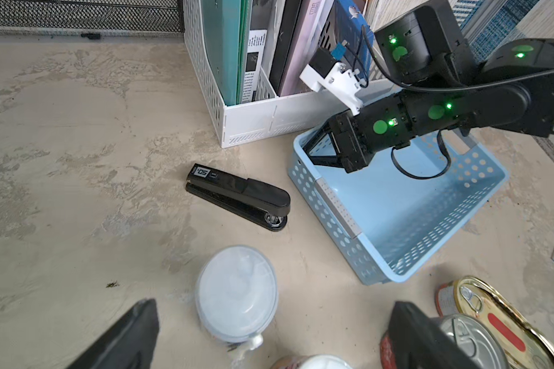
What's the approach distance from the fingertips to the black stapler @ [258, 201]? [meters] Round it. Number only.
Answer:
0.24
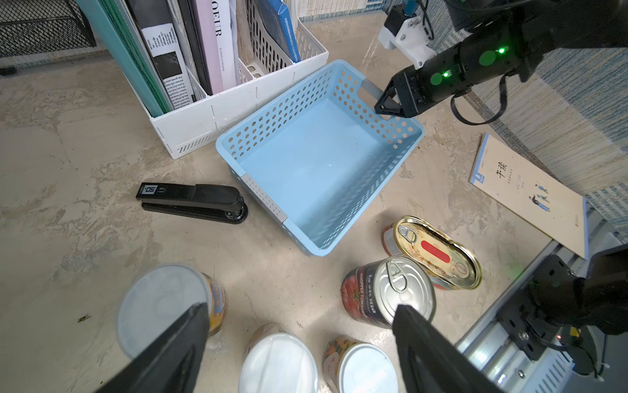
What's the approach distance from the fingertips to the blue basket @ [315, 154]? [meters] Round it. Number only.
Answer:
0.34
